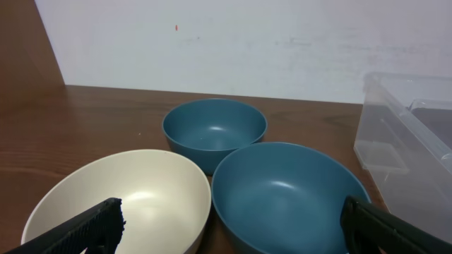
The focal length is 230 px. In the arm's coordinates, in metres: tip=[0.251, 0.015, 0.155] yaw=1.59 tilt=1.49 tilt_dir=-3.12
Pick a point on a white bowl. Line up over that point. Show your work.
White bowl: pixel (151, 177)
Going straight down, the gripper lands: below the picture
Offset right in the picture ≈ -0.093 m
Offset up in the picture ≈ 0.161 m
Picture right, in the arm's axes = (cos(yaw), sin(yaw)) = (cos(1.59), sin(1.59)) = (-0.019, 1.000)
Picture up, in the arm's axes = (-sin(yaw), cos(yaw)) = (-1.000, -0.019)
Move = offset right × picture right + offset up × picture up = -0.093 × (-0.019, 1.000) + 0.161 × (-1.000, -0.019) = (-0.159, -0.096) m
New position = tip + move = (0.251, 0.015) + (-0.159, -0.096) = (0.092, -0.081) m
Distance to move = √((-0.159)² + (-0.096)²) = 0.186 m
Lined up to begin with (within 0.02 m)? 0.186 ≥ 0.02, so no
